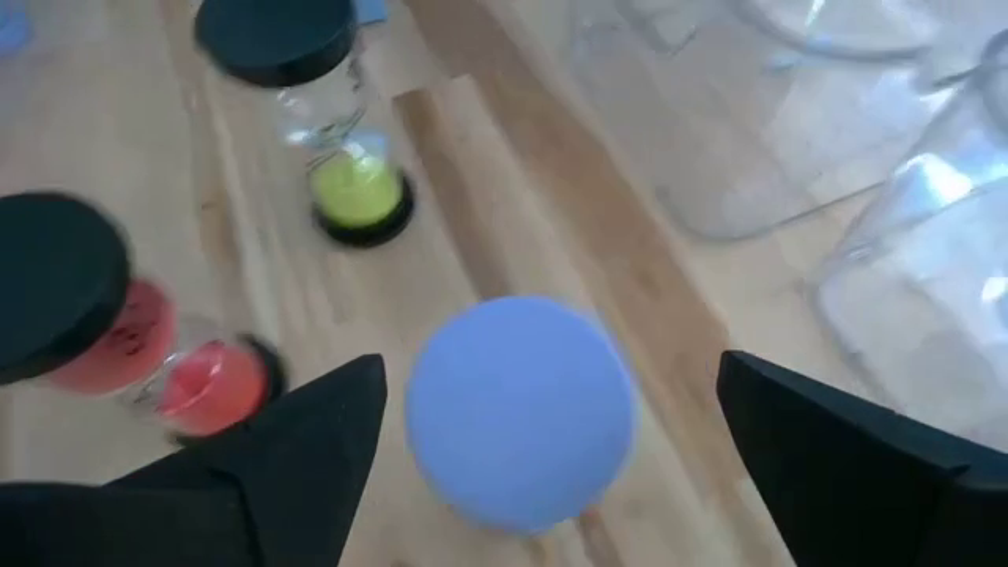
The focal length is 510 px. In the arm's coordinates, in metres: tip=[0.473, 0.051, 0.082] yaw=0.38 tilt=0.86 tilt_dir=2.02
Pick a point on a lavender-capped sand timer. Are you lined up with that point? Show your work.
Lavender-capped sand timer: at (522, 410)
Going straight down, the gripper lands at: (563, 369)
Offset right in the picture ≈ -0.009 m
Offset up in the picture ≈ -0.011 m
Picture right, in the arm's axes = (cos(yaw), sin(yaw)) = (cos(0.38), sin(0.38)) = (0.929, 0.371)
Picture up, in the arm's axes = (-sin(yaw), cos(yaw)) = (-0.371, 0.929)
Move = offset right × picture right + offset up × picture up = -0.009 × (0.929, 0.371) + (-0.011) × (-0.371, 0.929) = (-0.004, -0.014) m
Target = tip + move = (0.473, 0.051) + (-0.004, -0.014) = (0.469, 0.037) m
Length of the move = √((-0.004)² + (-0.014)²) = 0.015 m
Lined up (within 0.02 m)? 0.015 < 0.02, so yes
